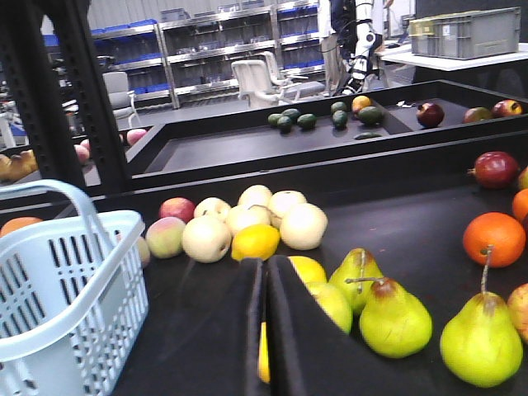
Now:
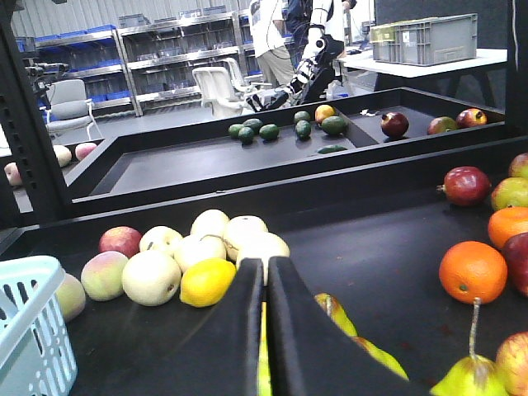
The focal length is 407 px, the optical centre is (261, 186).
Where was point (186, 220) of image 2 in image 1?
[234, 194]
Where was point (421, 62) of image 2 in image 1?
[460, 55]
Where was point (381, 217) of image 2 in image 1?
[413, 197]
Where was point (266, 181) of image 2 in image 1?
[305, 163]
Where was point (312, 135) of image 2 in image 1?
[348, 125]
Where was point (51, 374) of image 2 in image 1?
[132, 303]
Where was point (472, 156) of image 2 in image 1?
[504, 143]
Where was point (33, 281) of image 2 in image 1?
[116, 231]
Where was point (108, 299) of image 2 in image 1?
[168, 257]
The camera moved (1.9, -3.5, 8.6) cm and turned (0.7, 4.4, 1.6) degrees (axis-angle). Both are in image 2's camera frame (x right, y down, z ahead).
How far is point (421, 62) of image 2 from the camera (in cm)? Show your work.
In image 1: (460, 55)
Lens distortion: small
Corrected for the turn = (460, 55) rotated by (-0.7, -4.4, -1.6) degrees = (418, 60)
Disparity in x = 418 − 421 = -3 px, too small to triangulate
Depth ≈ 220.6 cm
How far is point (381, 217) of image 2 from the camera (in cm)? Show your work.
In image 1: (413, 197)
Lens distortion: small
Corrected for the turn = (413, 197) rotated by (-0.7, -4.4, -1.6) degrees = (379, 198)
Disparity in y = 198 − 217 = -19 px
Pixels from centre = 198 − 186 = 12 px
Depth = (focal length × move down − pixels from centre × move ahead) ÷ disparity = (407 × (-3.5) − 12 × 8.6) ÷ (-19) = (-1424.5 − 103.2) ÷ (-19) = -1527.7 ÷ (-19) = 80.4 cm
